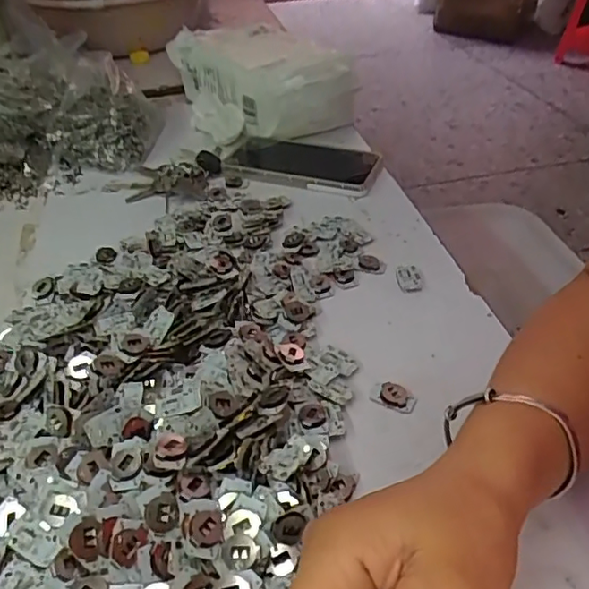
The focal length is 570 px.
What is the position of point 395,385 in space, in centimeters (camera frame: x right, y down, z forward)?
(6.8, 6.2, 38.5)

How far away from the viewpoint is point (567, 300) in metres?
0.366

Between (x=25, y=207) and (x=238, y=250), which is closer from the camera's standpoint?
(x=238, y=250)

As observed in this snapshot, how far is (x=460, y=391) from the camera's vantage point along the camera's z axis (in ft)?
1.261

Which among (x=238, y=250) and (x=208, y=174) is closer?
(x=238, y=250)

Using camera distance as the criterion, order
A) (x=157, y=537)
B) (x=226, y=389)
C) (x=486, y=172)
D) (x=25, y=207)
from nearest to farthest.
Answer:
(x=157, y=537)
(x=226, y=389)
(x=25, y=207)
(x=486, y=172)

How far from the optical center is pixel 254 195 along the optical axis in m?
0.577

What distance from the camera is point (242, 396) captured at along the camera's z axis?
0.363 m

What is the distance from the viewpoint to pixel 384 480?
13.34 inches

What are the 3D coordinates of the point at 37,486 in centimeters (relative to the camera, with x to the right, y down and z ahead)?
(-14.6, 10.9, 32.2)

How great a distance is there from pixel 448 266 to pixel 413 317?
68 millimetres

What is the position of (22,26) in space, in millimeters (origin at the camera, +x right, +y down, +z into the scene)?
(-389, -384, 810)

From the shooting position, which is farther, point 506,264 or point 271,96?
point 506,264

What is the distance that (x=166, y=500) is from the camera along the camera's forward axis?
0.993 ft

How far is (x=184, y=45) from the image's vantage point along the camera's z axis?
74.3 centimetres

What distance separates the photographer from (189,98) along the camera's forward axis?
830mm

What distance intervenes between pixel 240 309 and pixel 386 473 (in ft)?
0.532

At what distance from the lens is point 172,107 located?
2.669ft

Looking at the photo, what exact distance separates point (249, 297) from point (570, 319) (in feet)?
0.740

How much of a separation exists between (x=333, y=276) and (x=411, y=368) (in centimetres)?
11.3

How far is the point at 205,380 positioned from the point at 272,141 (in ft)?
1.213

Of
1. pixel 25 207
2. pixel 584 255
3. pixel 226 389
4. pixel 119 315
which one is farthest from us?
pixel 584 255

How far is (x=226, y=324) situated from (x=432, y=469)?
21.4 centimetres
